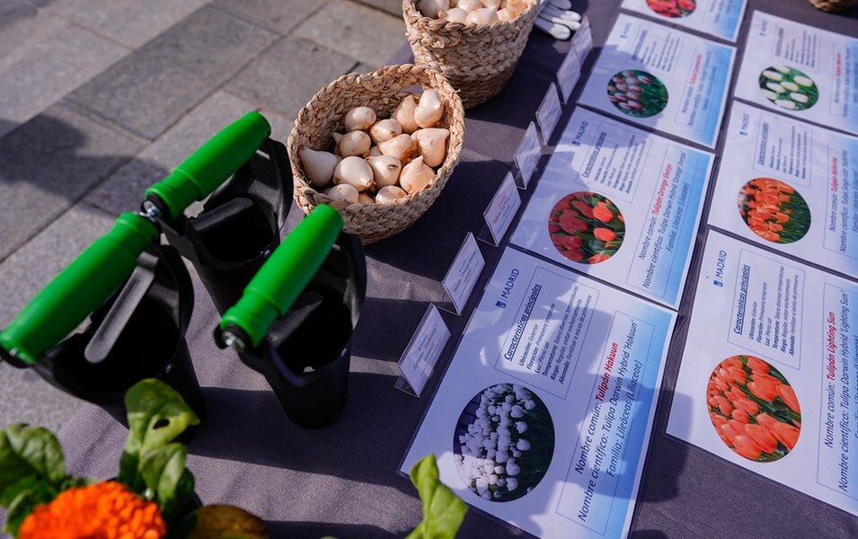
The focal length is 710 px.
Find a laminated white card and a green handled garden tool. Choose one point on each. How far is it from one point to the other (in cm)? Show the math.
Laminated white card: at (619, 206), depth ≈ 91.5 cm
Green handled garden tool: at (303, 319), depth ≈ 61.7 cm
Gap across the image ≈ 37.7 cm
Depth gap = 91.5 - 61.7 = 29.8 cm
Straight-line distance = √(gap across the image² + depth gap²) = √(37.7² + 29.8²) = 48.1 cm
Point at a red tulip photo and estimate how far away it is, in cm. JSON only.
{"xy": [754, 409], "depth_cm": 75.2}
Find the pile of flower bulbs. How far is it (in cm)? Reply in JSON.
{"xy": [381, 153], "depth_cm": 84.2}
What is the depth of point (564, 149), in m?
0.976
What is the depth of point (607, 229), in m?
0.890
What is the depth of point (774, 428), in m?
0.738
